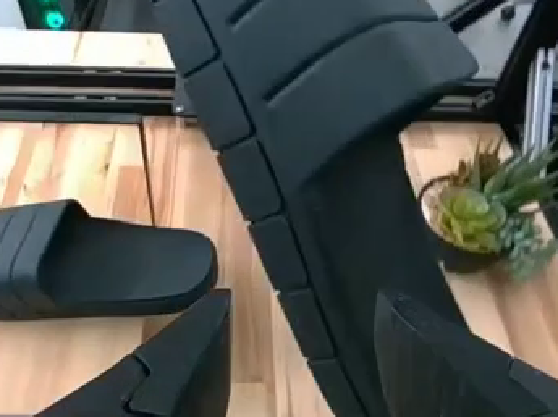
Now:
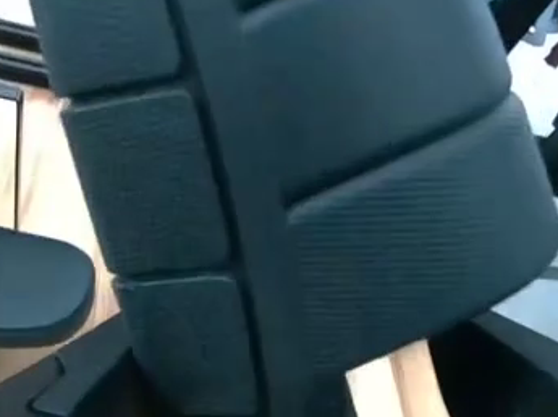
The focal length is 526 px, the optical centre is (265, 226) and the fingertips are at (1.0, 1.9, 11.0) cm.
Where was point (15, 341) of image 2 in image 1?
[161, 307]
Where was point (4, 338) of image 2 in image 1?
[155, 305]
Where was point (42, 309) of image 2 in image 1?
[179, 281]
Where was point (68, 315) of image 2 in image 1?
[198, 285]
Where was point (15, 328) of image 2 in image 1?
[161, 297]
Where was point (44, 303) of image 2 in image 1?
[179, 276]
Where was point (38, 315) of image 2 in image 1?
[176, 286]
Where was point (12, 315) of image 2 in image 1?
[158, 288]
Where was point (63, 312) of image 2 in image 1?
[194, 282]
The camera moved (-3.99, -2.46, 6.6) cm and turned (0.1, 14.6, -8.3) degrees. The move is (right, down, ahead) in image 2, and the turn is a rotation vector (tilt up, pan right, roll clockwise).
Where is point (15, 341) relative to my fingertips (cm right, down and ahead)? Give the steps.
Match in image 1: (161, 307)
Lens distortion: small
With the camera's turn undone = (161, 307) rotated by (-0.1, -14.6, 8.3) degrees = (-1, 288)
Disparity in y = 288 - 341 = -53 px
Pixels from centre = 288 - 226 = 62 px
Depth = (focal length * move down - pixels from centre * move ahead) / disparity = (526 * (-2.46) - 62 * 6.6) / (-53) = (-1293.96 - 409.2) / (-53) = -1703.16 / (-53) = 32.1 cm
Right of the camera ~ -15.4 cm
Down from the camera ~ 7.1 cm
Offset = (right, down, depth) - fingertips = (-15.4, 7.1, 32.1) - (1.0, 1.9, 11.0) = (-16.4, 5.2, 21.1) cm
Between the fingers? no
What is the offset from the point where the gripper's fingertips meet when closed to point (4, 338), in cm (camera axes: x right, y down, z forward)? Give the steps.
Match in image 1: (155, 305)
Lens distortion: small
With the camera's turn undone = (155, 305) rotated by (-0.1, -14.6, 8.3) degrees = (-8, 285)
Disparity in y = 285 - 338 = -53 px
Pixels from centre = 285 - 226 = 59 px
Depth = (focal length * move down - pixels from centre * move ahead) / disparity = (526 * (-2.46) - 59 * 6.6) / (-53) = (-1293.96 - 389.4) / (-53) = -1683.36 / (-53) = 31.8 cm
Right of the camera ~ -16.0 cm
Down from the camera ~ 6.8 cm
Offset = (right, down, depth) - fingertips = (-16.0, 6.8, 31.8) - (1.0, 1.9, 11.0) = (-17.0, 4.9, 20.8) cm
Between the fingers? no
